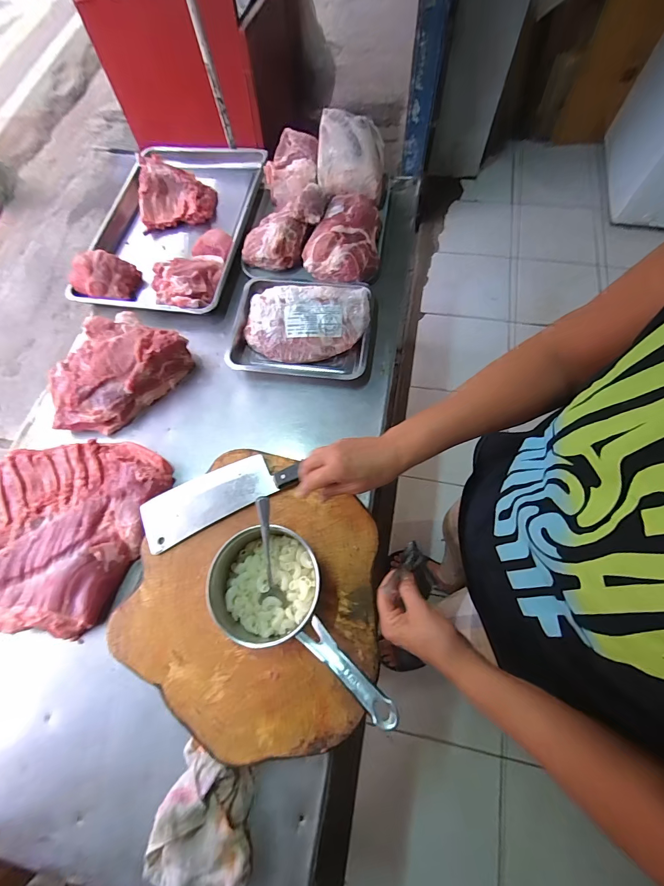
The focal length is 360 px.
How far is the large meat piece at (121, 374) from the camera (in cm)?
77.1
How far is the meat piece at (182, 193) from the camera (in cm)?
97.9
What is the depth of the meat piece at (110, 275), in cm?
87.8
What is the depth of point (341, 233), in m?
0.817
